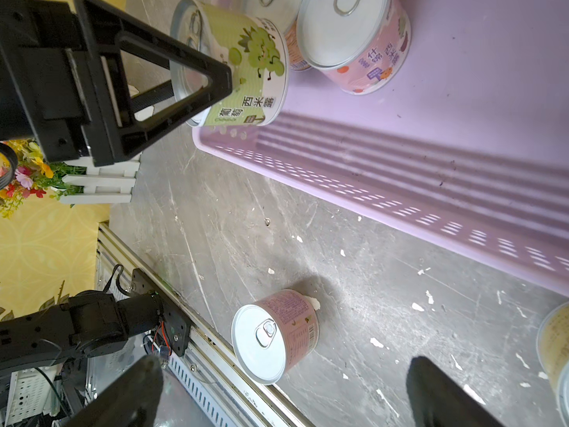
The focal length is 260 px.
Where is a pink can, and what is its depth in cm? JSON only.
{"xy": [353, 21], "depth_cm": 19.7}
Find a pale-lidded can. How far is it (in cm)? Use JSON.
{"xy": [241, 39], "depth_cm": 17.5}
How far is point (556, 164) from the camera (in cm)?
17.7
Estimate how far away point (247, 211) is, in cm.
35.6
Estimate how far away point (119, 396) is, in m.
0.076
